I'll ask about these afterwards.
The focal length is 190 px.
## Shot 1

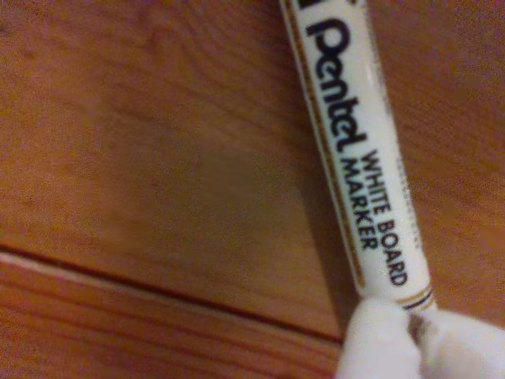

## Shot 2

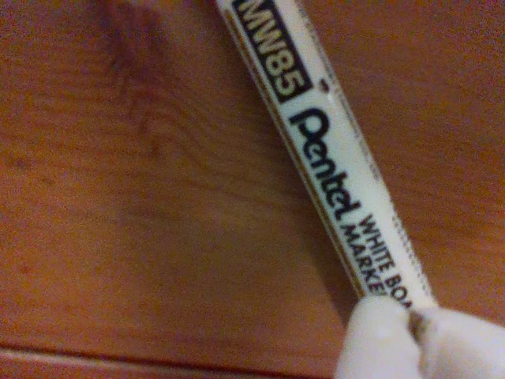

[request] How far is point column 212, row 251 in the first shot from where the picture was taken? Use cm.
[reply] Roughly 7.8 cm from the viewpoint.
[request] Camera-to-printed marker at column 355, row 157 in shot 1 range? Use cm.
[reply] The printed marker at column 355, row 157 in shot 1 sits about 6.3 cm away.
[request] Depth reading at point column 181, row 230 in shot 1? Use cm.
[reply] 7.5 cm or so.
